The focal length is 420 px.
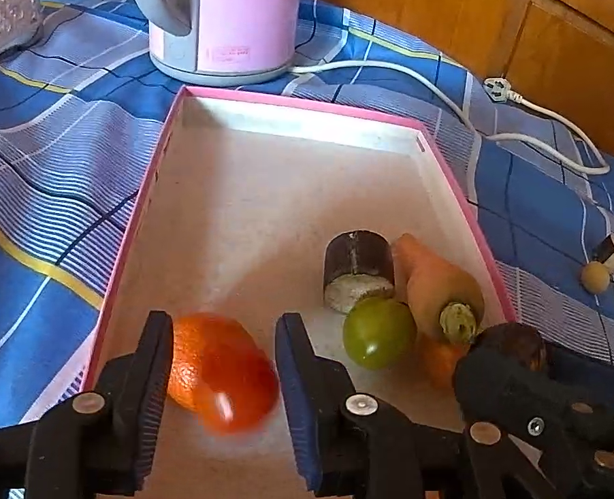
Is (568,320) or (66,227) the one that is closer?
(66,227)

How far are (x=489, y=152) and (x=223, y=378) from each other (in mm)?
316

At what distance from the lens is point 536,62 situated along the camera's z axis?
0.455m

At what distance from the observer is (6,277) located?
0.169 metres

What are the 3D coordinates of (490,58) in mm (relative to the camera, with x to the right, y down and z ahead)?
(253, -238, 473)

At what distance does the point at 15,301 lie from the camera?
16.3 cm

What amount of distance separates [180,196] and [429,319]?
0.506 ft

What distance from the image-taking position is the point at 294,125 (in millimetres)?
301

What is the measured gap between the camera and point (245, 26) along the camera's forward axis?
12.23 inches

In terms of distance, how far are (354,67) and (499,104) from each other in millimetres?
204

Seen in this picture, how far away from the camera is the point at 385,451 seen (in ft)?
0.234

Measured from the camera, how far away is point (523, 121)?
0.446 m

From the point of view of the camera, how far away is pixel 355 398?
0.086 meters

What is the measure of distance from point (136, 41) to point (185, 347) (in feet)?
1.259

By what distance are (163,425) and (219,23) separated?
297 mm

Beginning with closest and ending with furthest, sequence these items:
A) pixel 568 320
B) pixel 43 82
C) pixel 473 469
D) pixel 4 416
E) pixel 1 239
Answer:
pixel 473 469, pixel 4 416, pixel 1 239, pixel 568 320, pixel 43 82

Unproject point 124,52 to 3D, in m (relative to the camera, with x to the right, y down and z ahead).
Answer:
(-0.181, -0.202, 0.365)

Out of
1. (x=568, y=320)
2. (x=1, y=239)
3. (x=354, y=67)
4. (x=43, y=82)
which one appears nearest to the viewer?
(x=1, y=239)

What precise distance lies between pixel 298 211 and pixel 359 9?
0.363 m

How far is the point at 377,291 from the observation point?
187mm

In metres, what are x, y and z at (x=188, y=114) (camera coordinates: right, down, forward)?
(-0.084, -0.098, 0.281)

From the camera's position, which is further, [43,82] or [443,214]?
[43,82]
